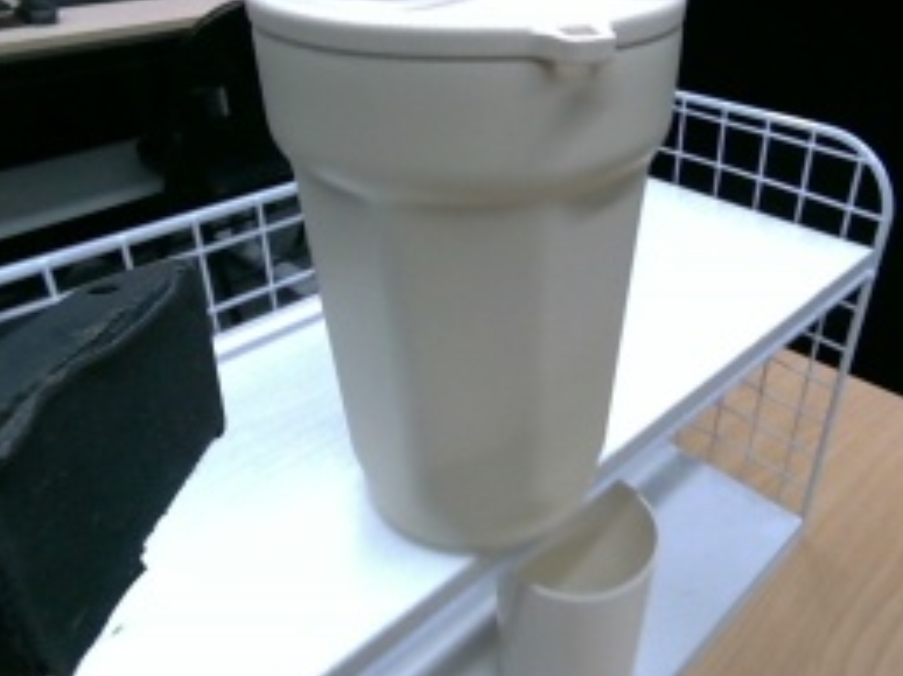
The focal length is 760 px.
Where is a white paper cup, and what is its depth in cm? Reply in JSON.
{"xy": [565, 649], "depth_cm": 31.3}
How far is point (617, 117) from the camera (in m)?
0.142
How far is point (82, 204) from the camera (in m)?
1.798
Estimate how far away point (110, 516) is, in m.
0.070
